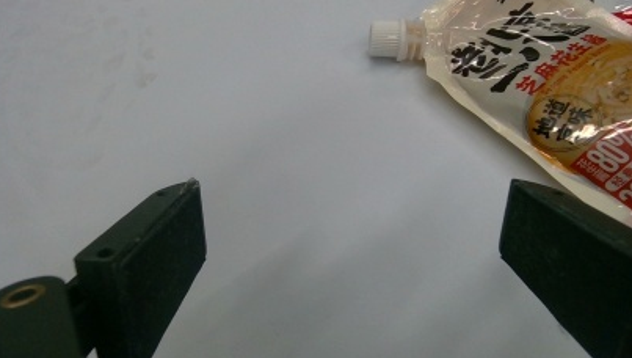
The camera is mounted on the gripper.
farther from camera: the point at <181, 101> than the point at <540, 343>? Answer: yes
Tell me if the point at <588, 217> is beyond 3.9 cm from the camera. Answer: yes
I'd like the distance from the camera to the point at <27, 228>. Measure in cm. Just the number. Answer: 15.0
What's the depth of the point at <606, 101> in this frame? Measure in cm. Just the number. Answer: 13.0
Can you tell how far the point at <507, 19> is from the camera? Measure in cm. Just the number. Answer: 17.2
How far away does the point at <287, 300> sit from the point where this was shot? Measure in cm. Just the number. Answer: 12.4
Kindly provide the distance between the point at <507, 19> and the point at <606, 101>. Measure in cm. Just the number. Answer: 6.8
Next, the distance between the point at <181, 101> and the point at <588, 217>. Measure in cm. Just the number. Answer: 17.7
